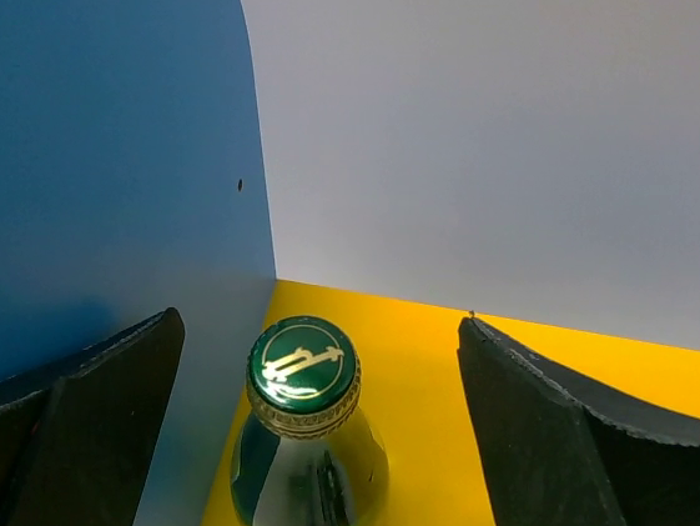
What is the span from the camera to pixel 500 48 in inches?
8.28

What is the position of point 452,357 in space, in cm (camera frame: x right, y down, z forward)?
(6.7, 6.2, 32.2)

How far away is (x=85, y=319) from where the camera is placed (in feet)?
0.390

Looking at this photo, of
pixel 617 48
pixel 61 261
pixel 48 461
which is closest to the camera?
pixel 48 461

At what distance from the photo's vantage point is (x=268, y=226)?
0.303 metres

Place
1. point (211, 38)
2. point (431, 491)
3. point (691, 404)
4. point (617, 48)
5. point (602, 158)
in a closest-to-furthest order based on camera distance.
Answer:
point (211, 38) < point (617, 48) < point (602, 158) < point (431, 491) < point (691, 404)

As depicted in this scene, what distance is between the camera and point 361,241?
1.035 feet

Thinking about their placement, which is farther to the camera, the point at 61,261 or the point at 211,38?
the point at 211,38

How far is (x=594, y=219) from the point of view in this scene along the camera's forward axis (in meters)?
0.277

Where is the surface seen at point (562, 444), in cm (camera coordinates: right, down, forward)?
(3.5, 3.0, 8.1)

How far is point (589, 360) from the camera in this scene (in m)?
0.327

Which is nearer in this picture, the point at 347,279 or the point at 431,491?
the point at 431,491

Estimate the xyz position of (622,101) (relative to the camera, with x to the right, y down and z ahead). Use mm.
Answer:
(124, -73, 224)

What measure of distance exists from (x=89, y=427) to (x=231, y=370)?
17.7cm

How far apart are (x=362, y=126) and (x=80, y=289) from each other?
0.167 m

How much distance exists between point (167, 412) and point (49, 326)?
0.300 ft

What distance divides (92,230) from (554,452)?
0.362ft

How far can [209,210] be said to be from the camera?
193 mm

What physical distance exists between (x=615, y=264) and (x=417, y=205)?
13.2cm

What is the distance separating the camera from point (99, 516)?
98 mm

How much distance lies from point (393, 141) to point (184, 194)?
0.404 feet

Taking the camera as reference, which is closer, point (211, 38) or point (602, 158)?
point (211, 38)

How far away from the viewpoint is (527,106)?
0.228m
